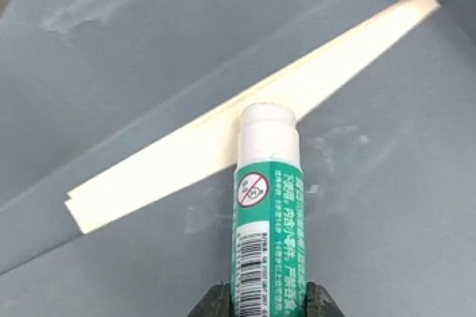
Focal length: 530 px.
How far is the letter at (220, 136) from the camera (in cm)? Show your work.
Actual span: about 12.2 cm
Edge pixels: (75, 220), (418, 24)
Span in pixels = sqrt((418 - 75)^2 + (220 - 24)^2) = 395 px
Distance = focal length * actual span / span in pixels = 530 * 12.2 / 395 = 16.4 cm
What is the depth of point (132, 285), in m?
0.163
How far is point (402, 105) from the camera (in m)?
0.161
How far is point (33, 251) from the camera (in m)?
0.163
